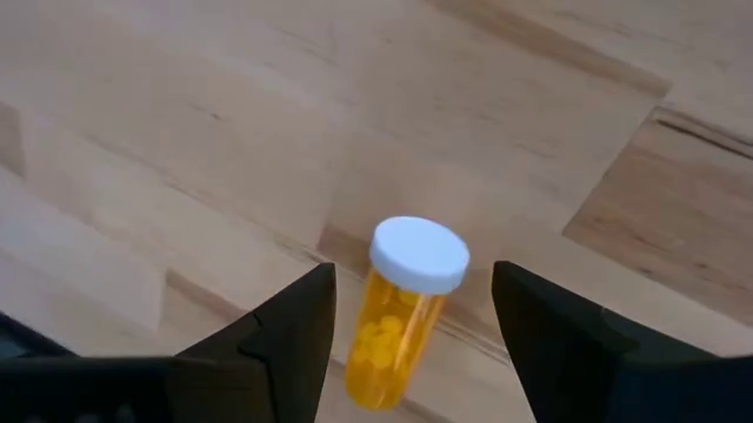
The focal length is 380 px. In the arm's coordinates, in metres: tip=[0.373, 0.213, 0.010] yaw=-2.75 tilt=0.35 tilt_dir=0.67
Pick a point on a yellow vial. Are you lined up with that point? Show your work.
Yellow vial: pixel (419, 256)
Going straight down, the gripper lands at: (421, 276)
Error right in the picture: about -0.001 m
Error up in the picture: about 0.009 m
Picture right, in the arm's axes = (cos(yaw), sin(yaw)) = (cos(-2.75), sin(-2.75)) = (-0.924, -0.382)
Picture up, in the arm's axes = (-sin(yaw), cos(yaw)) = (0.382, -0.924)
Move = error right * picture right + error up * picture up = -0.001 * (-0.924, -0.382) + 0.009 * (0.382, -0.924) = (0.004, -0.008) m
New position = tip + move = (0.373, 0.213) + (0.004, -0.008) = (0.377, 0.205) m
Distance to move = sqrt(0.004^2 + (-0.008)^2) = 0.009 m
Lined up (within 0.02 m)? 0.009 < 0.02, so yes
